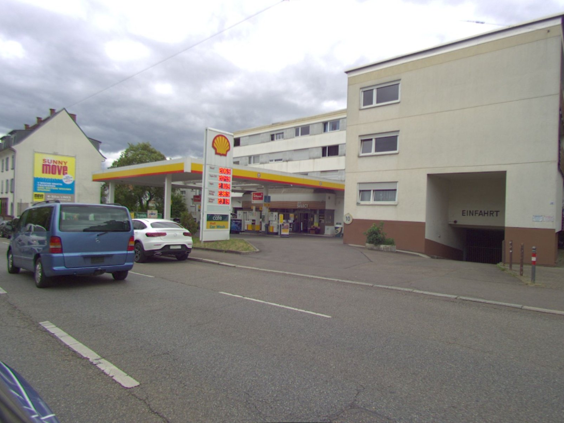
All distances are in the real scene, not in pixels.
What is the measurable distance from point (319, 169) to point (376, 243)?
22565 millimetres

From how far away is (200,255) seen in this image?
16097mm

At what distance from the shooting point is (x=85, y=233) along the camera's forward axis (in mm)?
7198

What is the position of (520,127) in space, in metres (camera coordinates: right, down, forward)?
(10.35, -3.52, 14.74)

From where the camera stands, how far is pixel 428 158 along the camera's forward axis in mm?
17399

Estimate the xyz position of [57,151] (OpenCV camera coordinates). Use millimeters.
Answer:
(-31472, -8226, 51085)

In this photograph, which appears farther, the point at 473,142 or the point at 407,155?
the point at 407,155

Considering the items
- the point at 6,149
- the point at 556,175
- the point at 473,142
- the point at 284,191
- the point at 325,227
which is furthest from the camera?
the point at 6,149

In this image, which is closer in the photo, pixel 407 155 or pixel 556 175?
pixel 556 175

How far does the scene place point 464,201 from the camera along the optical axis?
19640 mm

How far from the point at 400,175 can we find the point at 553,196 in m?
6.66

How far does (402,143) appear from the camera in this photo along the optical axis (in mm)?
18287

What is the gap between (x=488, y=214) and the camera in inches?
740

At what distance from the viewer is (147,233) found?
8.05 metres

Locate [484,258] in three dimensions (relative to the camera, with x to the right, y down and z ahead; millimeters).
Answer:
(12992, 2952, 21961)

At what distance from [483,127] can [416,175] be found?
3673mm

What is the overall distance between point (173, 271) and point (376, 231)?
9.56 meters

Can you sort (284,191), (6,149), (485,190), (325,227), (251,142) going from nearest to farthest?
1. (485,190)
2. (325,227)
3. (284,191)
4. (251,142)
5. (6,149)

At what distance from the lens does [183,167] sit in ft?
73.8

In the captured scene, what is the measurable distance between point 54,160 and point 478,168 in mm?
53911

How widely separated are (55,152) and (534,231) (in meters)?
56.6

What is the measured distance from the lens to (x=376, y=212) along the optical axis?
757 inches

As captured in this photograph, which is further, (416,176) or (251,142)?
(251,142)
